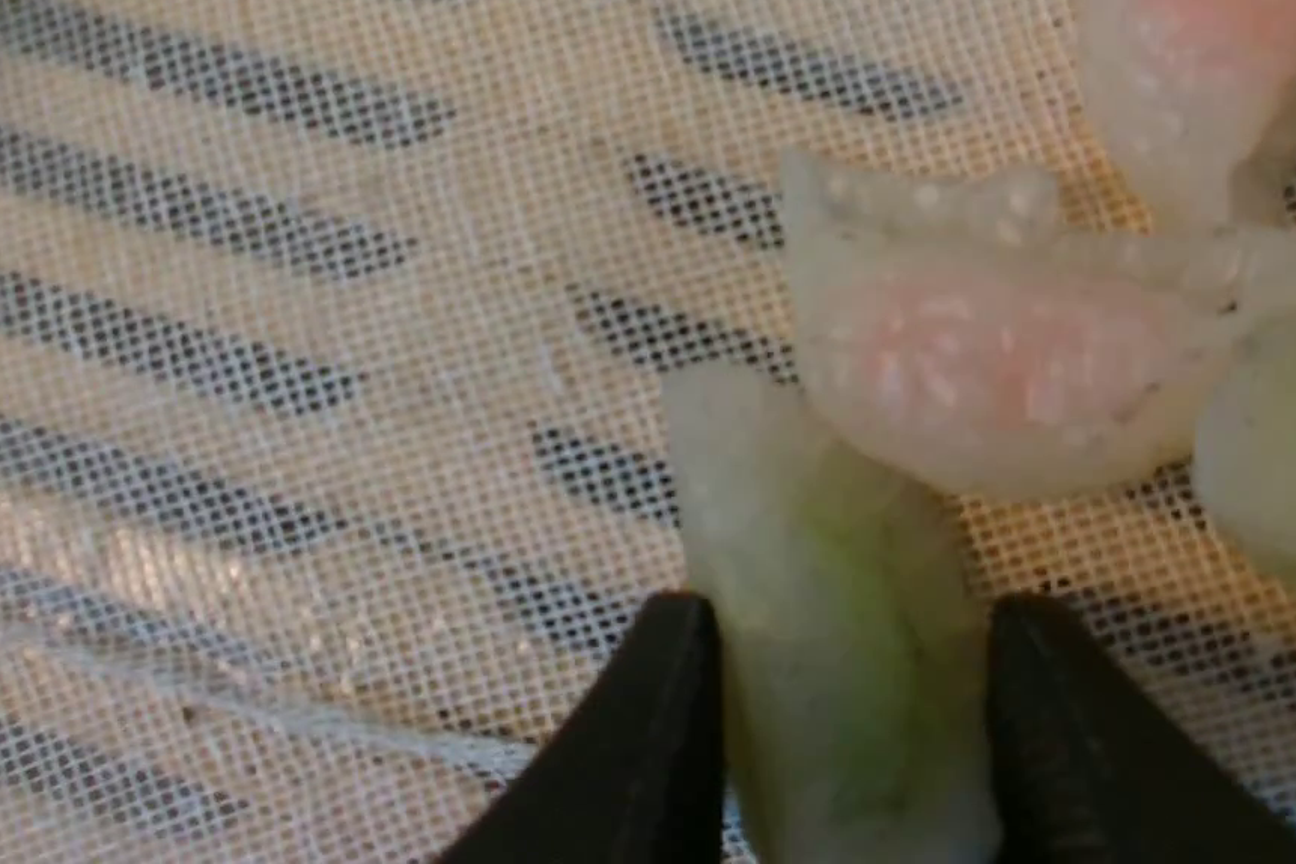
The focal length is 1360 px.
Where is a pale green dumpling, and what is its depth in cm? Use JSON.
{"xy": [824, 533], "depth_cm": 11.3}
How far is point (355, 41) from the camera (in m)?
0.131
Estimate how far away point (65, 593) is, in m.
0.131
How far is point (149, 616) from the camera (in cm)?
13.0
